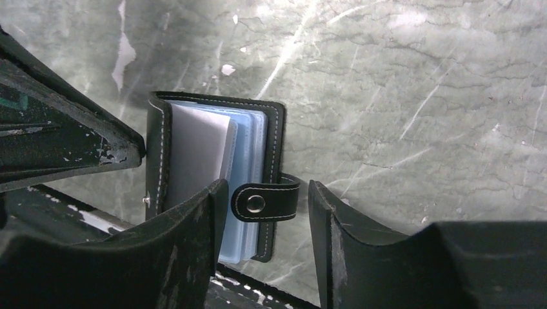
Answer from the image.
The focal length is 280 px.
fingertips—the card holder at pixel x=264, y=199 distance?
Around 0.008 m, I'd say.
